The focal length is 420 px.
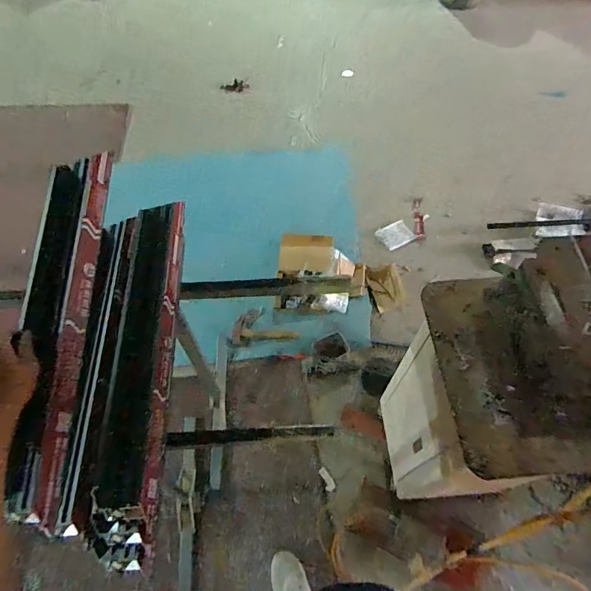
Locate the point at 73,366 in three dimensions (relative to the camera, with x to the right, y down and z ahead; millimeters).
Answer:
(-329, 104, 616)

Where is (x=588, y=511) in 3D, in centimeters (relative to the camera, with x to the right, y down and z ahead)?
(104.0, 76.7, 147.6)

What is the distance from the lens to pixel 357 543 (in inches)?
55.64

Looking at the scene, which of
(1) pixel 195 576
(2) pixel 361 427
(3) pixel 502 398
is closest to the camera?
(3) pixel 502 398

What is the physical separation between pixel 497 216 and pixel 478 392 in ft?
6.318

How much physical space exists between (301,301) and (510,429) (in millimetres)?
1180

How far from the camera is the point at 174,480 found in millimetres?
1512

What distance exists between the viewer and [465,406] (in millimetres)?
838

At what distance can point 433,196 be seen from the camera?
2.491 meters

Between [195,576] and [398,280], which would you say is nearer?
[195,576]

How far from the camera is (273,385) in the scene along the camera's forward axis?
1.771 meters

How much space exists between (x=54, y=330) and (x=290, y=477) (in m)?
1.150

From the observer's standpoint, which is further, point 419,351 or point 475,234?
point 475,234

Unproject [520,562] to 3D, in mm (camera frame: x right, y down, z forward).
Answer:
(764, 906, 1413)

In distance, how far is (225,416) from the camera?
1705mm

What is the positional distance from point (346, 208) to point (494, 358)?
4.537 feet

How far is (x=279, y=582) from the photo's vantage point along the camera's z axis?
4.542 ft

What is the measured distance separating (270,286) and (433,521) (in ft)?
3.402

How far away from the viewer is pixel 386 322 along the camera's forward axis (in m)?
1.879

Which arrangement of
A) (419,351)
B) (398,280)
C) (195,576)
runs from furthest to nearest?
(398,280) > (195,576) > (419,351)

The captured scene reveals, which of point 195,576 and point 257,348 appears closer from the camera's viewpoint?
point 195,576

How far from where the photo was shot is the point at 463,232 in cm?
243.4

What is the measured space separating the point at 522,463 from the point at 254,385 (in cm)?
116.0
